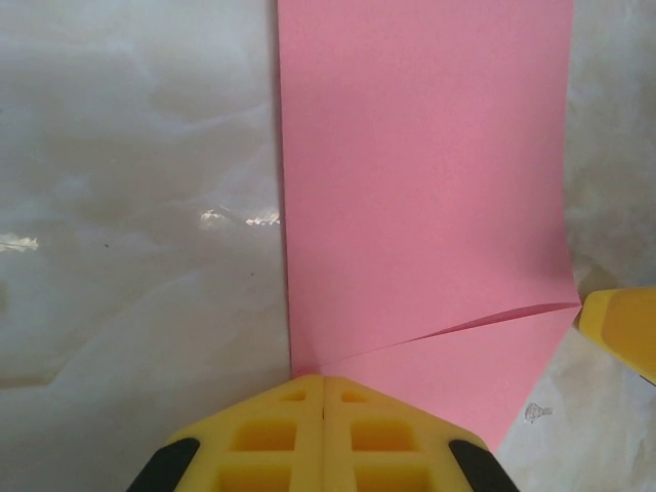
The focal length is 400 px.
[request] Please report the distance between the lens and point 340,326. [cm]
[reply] 9.6 centimetres.
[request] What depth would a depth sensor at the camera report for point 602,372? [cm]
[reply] 14.8 centimetres.
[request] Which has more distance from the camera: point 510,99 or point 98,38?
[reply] Point 510,99.
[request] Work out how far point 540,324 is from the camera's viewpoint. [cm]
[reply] 12.9 centimetres.
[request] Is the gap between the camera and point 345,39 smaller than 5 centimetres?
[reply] No.
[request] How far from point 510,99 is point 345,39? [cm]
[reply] 5.5 centimetres.
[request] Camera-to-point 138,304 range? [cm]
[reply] 7.7 centimetres.
